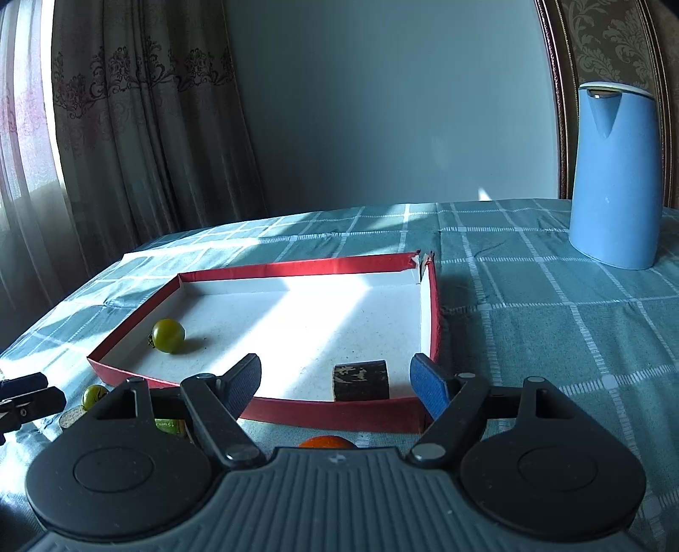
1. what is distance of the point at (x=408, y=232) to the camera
About 46.3 cm
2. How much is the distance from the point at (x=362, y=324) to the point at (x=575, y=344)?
About 19.0 cm
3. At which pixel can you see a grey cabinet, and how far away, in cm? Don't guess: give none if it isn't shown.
none
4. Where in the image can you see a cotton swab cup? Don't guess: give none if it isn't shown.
none
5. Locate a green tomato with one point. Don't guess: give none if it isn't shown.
(x=168, y=335)
